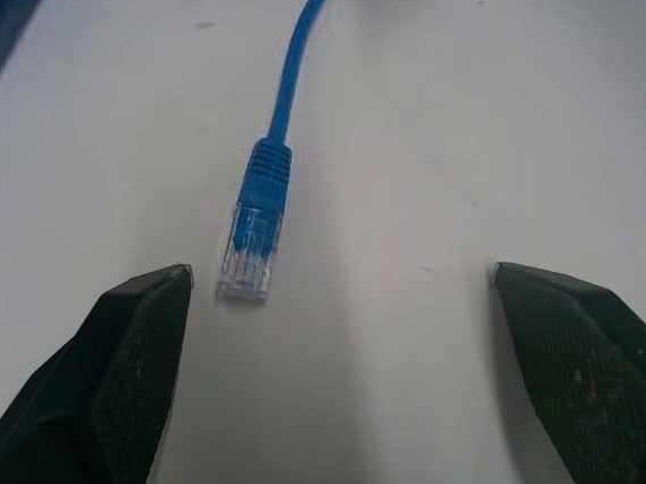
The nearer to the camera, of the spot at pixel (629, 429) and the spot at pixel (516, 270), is the spot at pixel (629, 429).
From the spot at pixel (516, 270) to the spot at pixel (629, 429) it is 1.4 inches.
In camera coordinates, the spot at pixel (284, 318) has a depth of 3.9 inches.
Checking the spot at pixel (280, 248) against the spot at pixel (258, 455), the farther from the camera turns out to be the spot at pixel (280, 248).
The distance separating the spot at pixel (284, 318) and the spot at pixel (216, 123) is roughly 2.3 inches.
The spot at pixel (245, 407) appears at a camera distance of 3.5 inches.
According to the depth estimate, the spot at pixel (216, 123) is 4.8 inches from the camera.
